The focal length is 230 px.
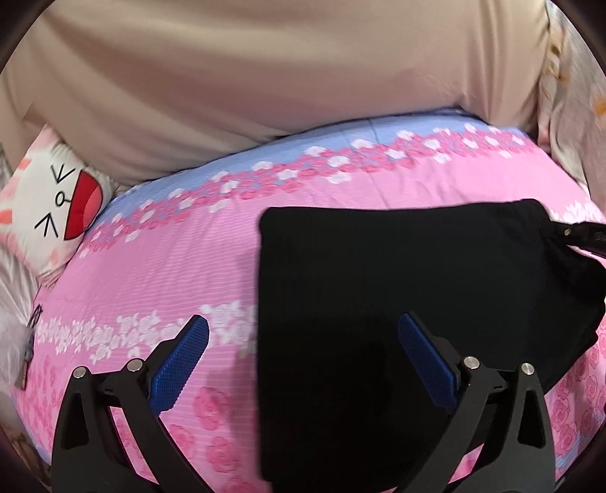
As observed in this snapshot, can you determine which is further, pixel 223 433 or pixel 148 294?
pixel 148 294

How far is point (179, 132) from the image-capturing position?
1.292 ft

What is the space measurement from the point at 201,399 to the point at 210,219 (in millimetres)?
248

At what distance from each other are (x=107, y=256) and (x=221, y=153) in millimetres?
324

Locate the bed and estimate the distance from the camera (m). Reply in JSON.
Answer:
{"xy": [159, 261], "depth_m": 0.282}

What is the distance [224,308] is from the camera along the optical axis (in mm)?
213

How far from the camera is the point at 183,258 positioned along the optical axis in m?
0.277

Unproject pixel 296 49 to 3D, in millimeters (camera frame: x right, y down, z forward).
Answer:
(-8, -308, 267)

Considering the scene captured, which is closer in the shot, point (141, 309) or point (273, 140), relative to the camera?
point (141, 309)

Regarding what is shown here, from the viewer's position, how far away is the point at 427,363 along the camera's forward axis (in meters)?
0.077

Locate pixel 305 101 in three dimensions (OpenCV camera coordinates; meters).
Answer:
(0.007, -0.261, 0.360)

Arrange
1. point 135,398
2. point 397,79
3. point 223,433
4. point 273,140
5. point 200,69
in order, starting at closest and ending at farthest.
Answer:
point 135,398 → point 223,433 → point 200,69 → point 397,79 → point 273,140

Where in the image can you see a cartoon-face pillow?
(49, 204)

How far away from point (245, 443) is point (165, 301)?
17.9cm

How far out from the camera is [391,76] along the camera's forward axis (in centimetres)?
31.7

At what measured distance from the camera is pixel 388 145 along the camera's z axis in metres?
0.382

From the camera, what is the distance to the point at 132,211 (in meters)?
0.429

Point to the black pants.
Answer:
[398, 288]

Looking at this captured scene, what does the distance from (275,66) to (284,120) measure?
0.421 ft

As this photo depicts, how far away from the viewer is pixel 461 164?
30.8 centimetres
